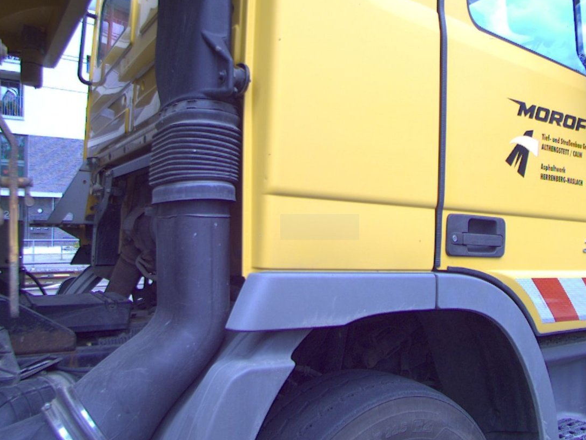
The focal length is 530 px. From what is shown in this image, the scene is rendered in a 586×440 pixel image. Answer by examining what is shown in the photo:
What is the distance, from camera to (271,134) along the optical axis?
4.92ft

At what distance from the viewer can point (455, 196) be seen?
4.32 feet

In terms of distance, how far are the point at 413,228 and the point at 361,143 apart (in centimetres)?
39

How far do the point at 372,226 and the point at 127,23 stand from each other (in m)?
0.91

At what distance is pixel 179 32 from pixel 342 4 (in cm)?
38

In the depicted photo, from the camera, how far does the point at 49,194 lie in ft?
9.28

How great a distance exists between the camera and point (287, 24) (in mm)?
1211

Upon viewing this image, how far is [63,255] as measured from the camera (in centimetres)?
326

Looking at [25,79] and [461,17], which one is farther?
[25,79]

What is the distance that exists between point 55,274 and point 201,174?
215 centimetres

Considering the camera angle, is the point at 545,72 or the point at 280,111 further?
the point at 545,72

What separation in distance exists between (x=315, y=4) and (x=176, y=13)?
0.32m

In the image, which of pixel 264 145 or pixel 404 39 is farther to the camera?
pixel 264 145

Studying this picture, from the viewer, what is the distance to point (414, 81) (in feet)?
4.17

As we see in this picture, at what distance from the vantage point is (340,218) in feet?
4.87

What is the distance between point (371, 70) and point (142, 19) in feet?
2.08

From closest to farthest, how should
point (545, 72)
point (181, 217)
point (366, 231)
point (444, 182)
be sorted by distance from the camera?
point (181, 217) < point (444, 182) < point (366, 231) < point (545, 72)

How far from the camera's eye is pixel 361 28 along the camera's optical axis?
1254mm

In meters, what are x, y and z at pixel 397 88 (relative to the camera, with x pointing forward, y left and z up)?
(1.49, -0.29, 0.35)

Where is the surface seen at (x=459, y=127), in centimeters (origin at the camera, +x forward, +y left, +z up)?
(133, -42, 22)

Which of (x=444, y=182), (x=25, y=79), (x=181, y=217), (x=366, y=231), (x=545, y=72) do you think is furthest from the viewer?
(x=25, y=79)

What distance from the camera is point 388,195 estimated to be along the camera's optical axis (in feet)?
5.00

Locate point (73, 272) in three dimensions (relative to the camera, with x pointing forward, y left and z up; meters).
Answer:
(2.76, 1.14, -0.26)
